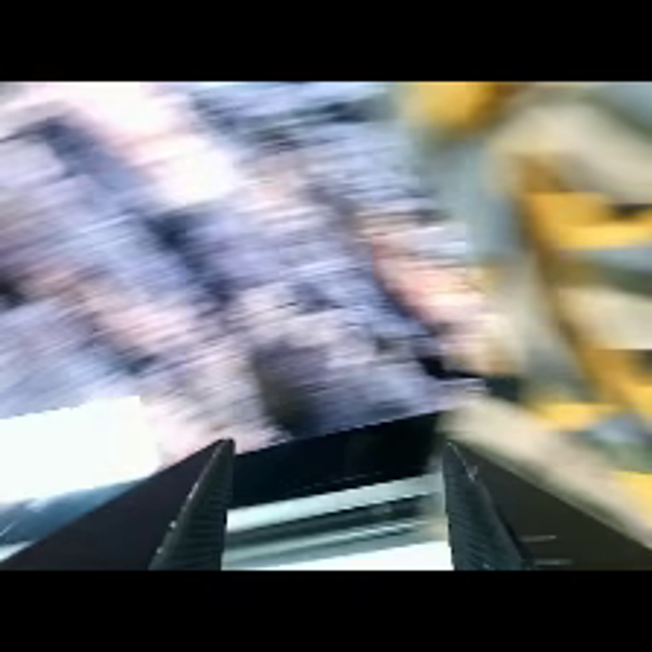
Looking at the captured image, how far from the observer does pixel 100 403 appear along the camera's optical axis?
0.39 metres

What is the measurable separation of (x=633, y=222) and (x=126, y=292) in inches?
9.45

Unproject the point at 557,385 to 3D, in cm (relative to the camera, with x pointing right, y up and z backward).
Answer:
(12.4, -2.3, -34.4)

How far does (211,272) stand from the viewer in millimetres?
352

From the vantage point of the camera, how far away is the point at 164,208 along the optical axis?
34.2 cm

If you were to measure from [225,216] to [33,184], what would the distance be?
0.317 ft

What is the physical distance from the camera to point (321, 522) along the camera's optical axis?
0.40 m

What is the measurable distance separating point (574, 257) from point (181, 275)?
0.617 feet

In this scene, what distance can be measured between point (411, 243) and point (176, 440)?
0.17m

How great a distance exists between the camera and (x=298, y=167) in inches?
13.05

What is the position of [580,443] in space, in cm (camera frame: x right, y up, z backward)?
(13.7, -5.3, -34.8)

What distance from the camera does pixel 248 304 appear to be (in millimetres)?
357

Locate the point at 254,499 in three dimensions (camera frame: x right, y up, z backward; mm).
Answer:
(-29, -92, -399)

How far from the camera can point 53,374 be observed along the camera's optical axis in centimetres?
38.2

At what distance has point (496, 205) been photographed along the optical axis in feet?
1.07

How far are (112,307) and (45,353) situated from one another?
0.05 metres

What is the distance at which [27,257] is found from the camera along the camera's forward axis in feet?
1.18

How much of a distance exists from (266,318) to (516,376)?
13.0 cm
